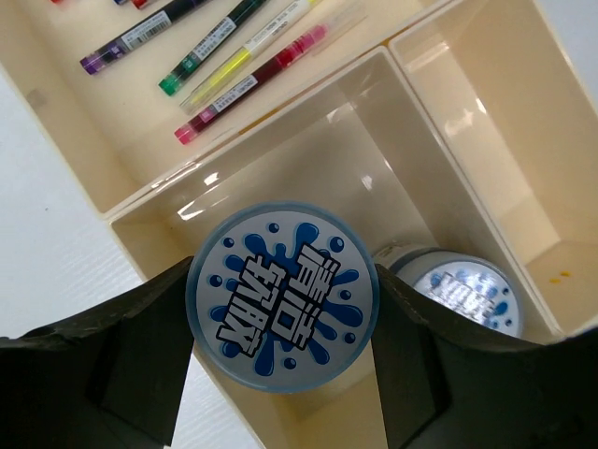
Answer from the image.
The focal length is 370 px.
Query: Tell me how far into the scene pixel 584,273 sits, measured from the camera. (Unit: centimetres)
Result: 20.6 cm
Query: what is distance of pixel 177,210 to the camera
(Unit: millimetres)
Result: 226 mm
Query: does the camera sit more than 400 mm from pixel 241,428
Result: no
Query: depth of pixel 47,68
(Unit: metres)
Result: 0.199 m
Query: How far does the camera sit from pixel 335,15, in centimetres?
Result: 22.9 cm
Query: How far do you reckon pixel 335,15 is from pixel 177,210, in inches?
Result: 6.2 in
